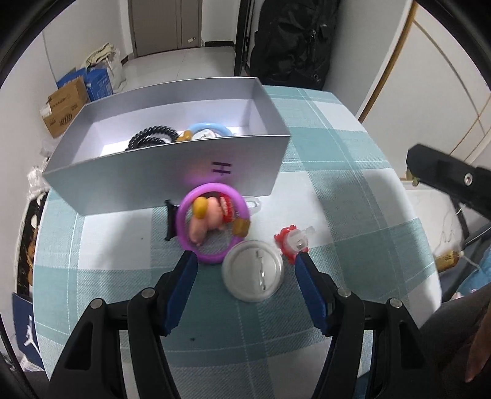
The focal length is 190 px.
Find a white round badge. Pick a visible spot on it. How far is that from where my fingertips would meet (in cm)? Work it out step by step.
Where the fingertips would meet: pixel (244, 258), depth ≈ 13.1 cm
White round badge: pixel (253, 275), depth ≈ 11.8 cm
Forward = object depth - fingertip depth = 11.8 - 13.1 = -1.3 cm
Right of the fingertips ≈ 0.6 cm
Down from the fingertips ≈ 0.8 cm
Distance = sqrt(forward^2 + right^2 + down^2) = sqrt((-1.3)^2 + 0.6^2 + 0.8^2) = 1.6 cm
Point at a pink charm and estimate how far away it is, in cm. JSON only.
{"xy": [212, 227], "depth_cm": 12.5}
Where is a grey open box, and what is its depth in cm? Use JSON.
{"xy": [172, 172], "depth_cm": 11.0}
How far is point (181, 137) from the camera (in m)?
0.161
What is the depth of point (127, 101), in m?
0.136
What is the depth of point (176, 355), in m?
0.090
